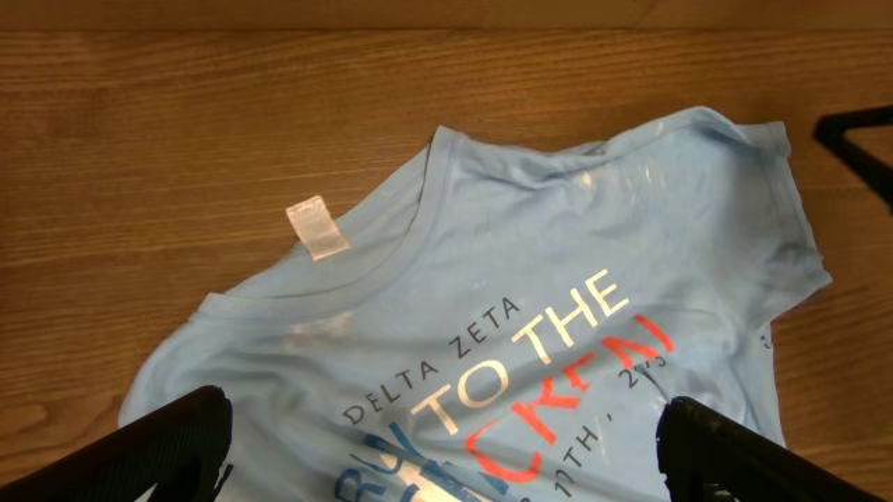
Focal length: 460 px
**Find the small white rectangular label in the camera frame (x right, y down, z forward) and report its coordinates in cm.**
-8.9, -1.1, 32.2

